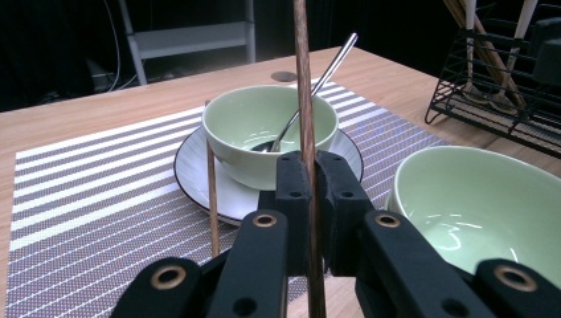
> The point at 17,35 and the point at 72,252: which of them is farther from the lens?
the point at 17,35
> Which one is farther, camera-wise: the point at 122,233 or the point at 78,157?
the point at 78,157
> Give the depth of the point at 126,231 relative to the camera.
around 9.5 in
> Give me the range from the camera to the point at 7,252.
around 8.7 in
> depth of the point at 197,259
around 8.8 in
